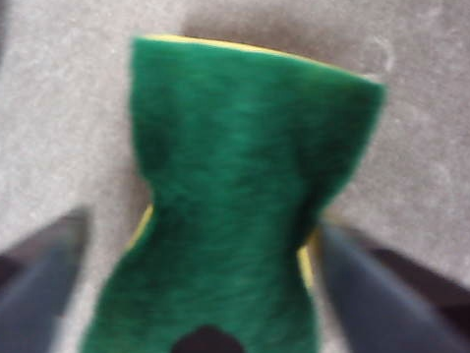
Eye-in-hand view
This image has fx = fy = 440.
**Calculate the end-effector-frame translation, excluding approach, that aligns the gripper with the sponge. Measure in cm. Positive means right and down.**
(+1.4, -2.6)

